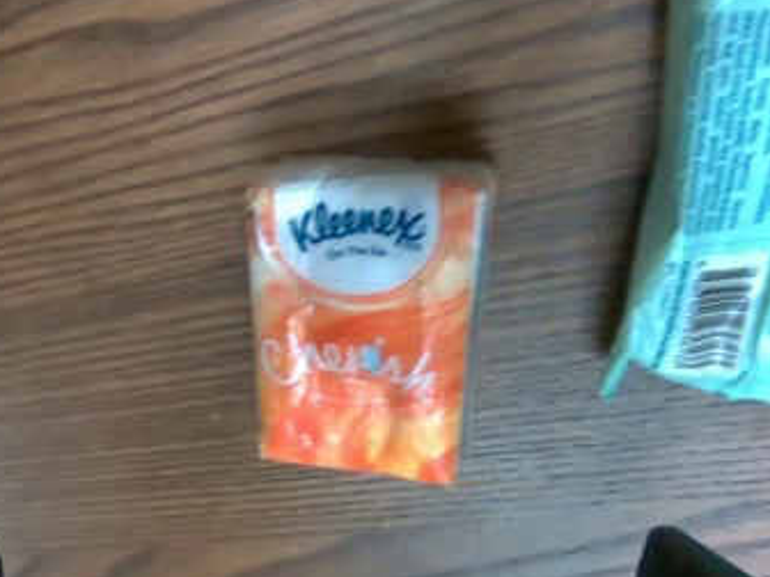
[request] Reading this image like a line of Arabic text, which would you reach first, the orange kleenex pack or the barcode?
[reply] The barcode.
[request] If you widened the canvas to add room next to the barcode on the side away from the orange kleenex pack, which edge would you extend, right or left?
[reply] Right.
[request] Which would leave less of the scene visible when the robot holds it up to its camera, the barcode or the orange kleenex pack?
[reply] The orange kleenex pack.
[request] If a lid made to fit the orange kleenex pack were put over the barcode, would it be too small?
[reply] No.
